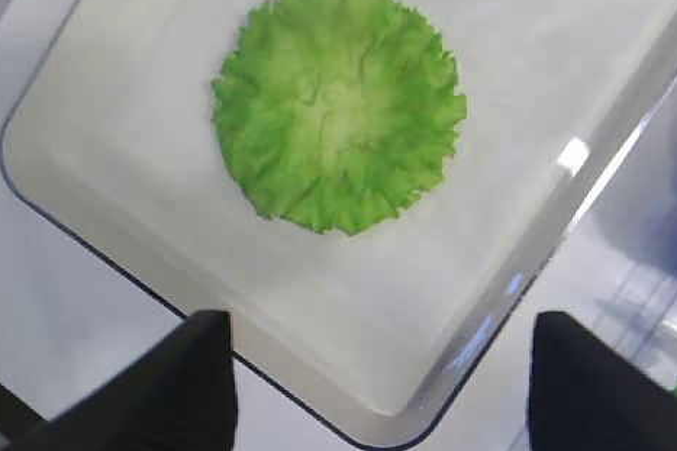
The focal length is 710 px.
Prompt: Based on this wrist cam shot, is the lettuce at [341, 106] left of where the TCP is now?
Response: Yes.

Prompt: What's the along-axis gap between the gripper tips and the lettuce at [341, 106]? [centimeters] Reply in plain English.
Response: The forward offset of the lettuce at [341, 106] from the gripper's fingertips along the approach axis is 21.0 centimeters.

